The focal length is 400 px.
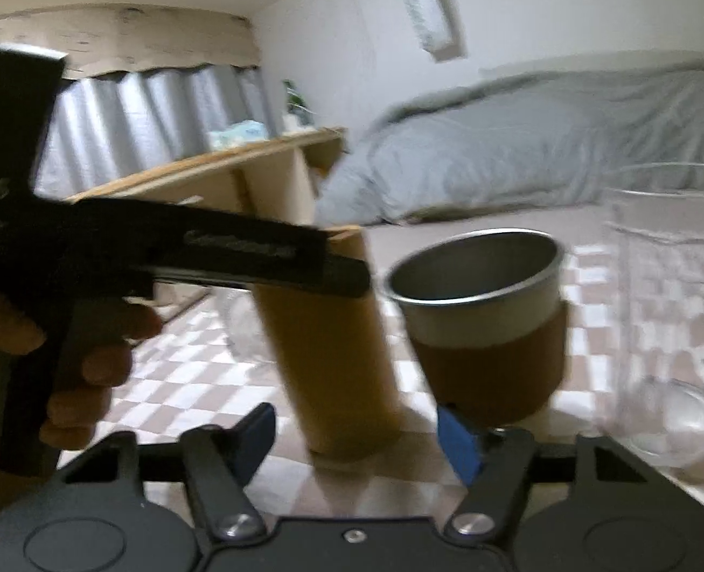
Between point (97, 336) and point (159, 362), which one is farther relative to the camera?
point (159, 362)

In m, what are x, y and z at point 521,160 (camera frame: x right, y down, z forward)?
(0.429, -0.327, 0.929)

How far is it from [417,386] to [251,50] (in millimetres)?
1716

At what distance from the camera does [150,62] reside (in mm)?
1061

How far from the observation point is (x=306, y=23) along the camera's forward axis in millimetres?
1385

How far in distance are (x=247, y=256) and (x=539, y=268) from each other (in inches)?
5.26

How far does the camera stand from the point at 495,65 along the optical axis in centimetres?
118.7

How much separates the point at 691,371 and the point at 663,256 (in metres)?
0.06

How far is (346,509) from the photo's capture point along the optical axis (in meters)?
0.19

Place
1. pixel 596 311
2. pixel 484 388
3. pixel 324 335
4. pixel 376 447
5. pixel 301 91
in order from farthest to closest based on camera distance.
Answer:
pixel 301 91, pixel 596 311, pixel 376 447, pixel 324 335, pixel 484 388

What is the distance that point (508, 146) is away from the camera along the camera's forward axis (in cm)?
95.1

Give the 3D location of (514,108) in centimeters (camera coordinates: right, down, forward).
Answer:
(46.9, -52.4, 102.2)

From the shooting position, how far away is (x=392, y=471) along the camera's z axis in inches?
8.18

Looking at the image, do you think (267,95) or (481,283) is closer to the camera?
(481,283)

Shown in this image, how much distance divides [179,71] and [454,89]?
0.97 m

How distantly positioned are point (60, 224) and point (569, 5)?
152.6cm

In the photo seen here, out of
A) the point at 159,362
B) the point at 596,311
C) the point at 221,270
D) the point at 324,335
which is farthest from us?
the point at 159,362

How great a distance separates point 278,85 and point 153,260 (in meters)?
1.70

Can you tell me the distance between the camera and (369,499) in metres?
0.19

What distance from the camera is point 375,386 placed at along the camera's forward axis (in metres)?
0.21

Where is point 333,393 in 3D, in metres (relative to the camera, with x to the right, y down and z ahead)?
(-0.010, 0.057, 0.208)

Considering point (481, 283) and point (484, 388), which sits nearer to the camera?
point (484, 388)

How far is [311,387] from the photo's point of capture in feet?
0.69
